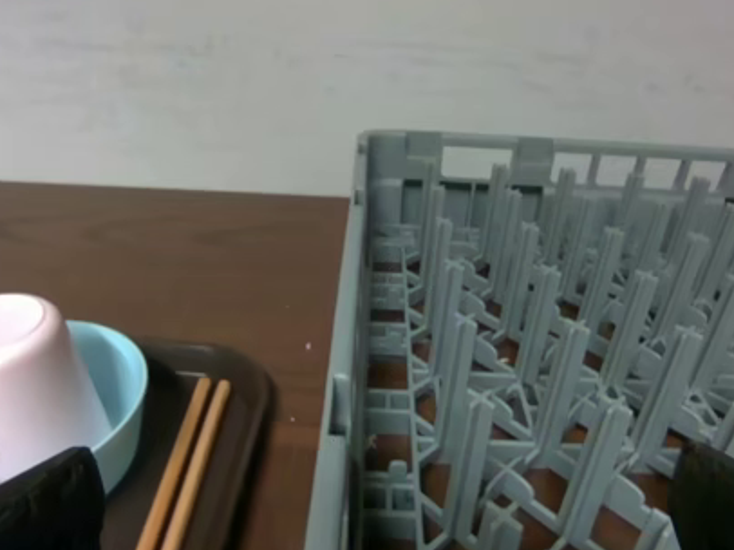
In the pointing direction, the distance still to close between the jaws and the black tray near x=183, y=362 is 24.0 centimetres.
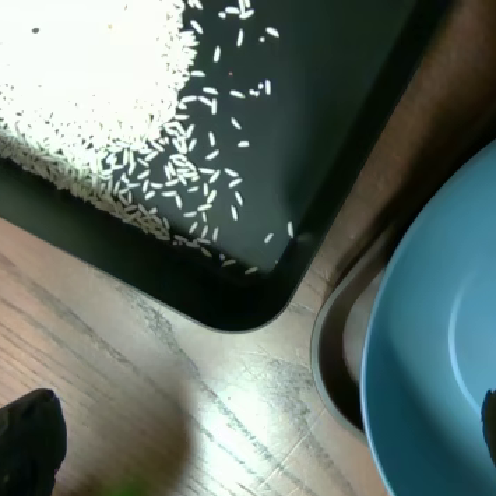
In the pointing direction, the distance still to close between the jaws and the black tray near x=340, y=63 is 12.9 centimetres.
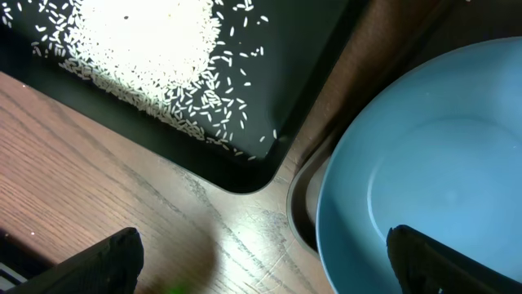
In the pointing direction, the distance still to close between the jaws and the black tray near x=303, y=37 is 12.9 centimetres.
